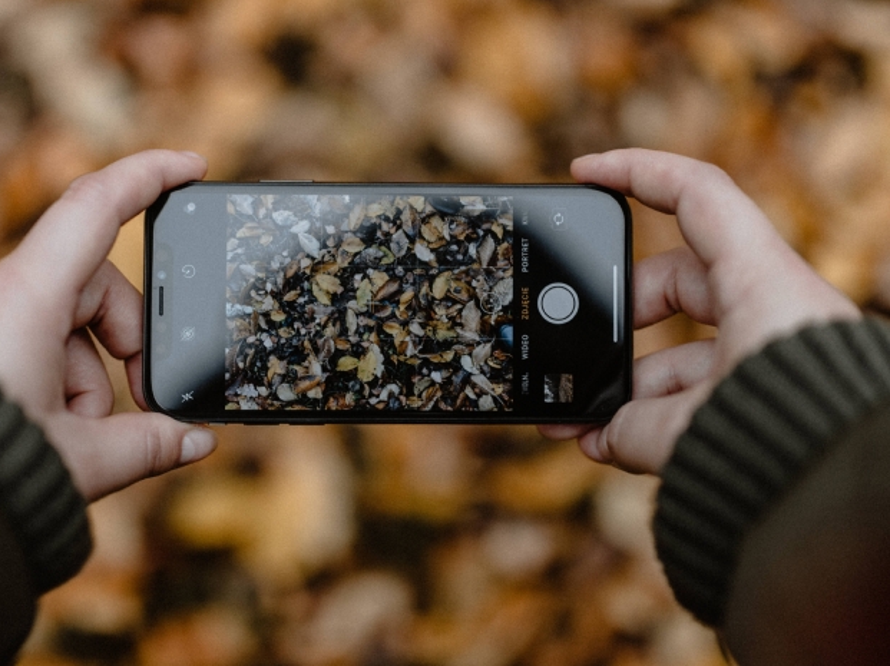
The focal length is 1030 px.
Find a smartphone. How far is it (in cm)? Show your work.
Position in the image: (389, 302)
Endpoints: (148, 302), (629, 302)
Size in pixels = 629 - 148 = 481 px
Actual size: about 15.5 cm
Depth = focal length * actual size / size in pixels = 1030 * 15.5 / 481 = 33.2 cm
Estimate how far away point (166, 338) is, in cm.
32.9
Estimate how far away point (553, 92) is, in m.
0.376
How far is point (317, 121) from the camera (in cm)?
37.4
